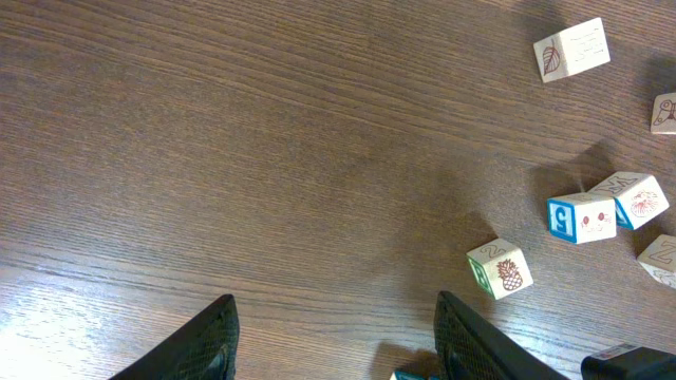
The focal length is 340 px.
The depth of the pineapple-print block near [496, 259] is 9.7 inches.
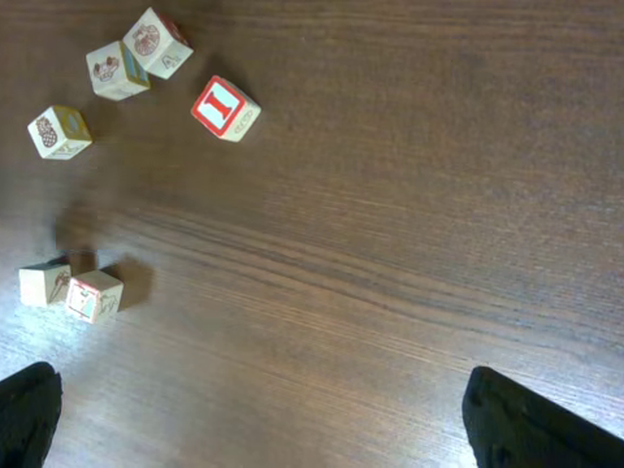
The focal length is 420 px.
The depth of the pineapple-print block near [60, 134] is 12.8 inches.
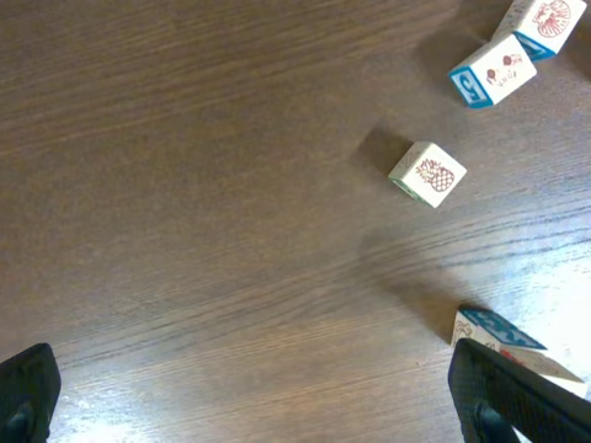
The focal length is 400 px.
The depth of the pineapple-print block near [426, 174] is 9.9 inches.
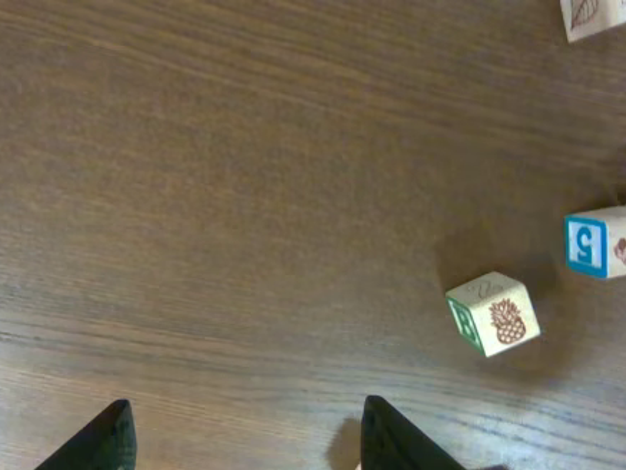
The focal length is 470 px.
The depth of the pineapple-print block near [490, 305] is 9.3 inches.
